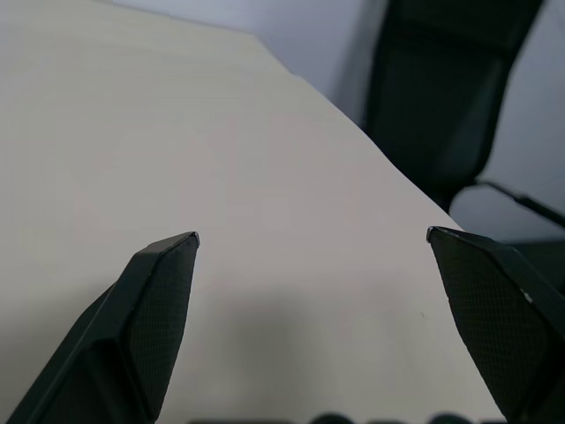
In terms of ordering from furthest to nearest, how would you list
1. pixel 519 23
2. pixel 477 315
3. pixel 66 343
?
pixel 519 23 → pixel 477 315 → pixel 66 343

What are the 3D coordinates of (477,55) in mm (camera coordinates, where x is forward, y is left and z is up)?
(794, -460, 361)

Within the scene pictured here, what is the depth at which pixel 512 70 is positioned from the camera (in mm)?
804

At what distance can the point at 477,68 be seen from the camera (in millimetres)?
801

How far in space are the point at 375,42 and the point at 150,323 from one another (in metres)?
0.905

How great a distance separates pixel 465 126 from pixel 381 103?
0.208m

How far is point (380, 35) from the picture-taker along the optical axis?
811mm

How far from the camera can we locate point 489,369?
7.7cm

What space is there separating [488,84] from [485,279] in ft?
2.989

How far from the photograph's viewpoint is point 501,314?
0.237 feet

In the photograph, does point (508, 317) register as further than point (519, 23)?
No

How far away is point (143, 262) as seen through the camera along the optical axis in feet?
0.247

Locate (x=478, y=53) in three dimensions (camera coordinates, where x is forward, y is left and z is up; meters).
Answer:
(0.793, -0.463, 0.365)

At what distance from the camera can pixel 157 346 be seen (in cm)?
7.3

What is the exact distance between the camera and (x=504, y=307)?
0.071 metres

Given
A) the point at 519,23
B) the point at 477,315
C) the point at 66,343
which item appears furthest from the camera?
the point at 519,23

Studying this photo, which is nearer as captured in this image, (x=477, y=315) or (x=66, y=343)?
(x=66, y=343)

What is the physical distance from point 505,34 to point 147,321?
98.5 centimetres

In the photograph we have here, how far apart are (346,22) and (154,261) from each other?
2.864 ft

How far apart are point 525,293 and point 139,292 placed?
73mm

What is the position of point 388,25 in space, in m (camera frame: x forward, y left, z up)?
(0.794, -0.255, 0.430)

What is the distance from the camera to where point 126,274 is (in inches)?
2.87

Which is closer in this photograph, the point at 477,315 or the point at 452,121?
the point at 477,315
